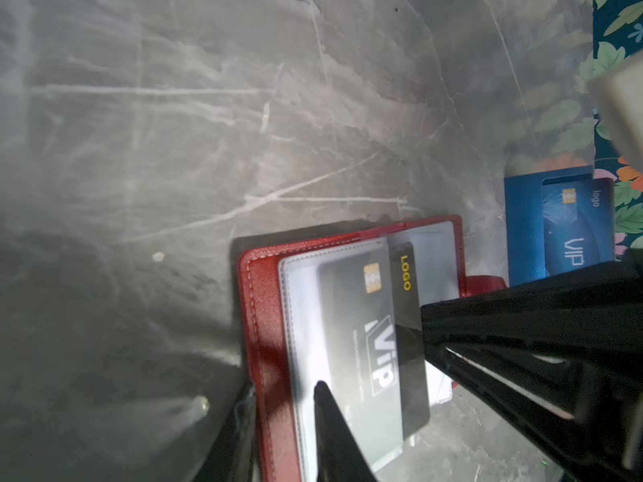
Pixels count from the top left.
Can you confirm the red card holder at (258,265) lies to the right of the end effector? No.
how far forward must the claw go to be level with the red card holder
Roughly is fine. 0.02 m.
In the gripper frame, how far must I translate up or down so I'm aligned with the red card holder? Roughly is fine. 0.04 m up.
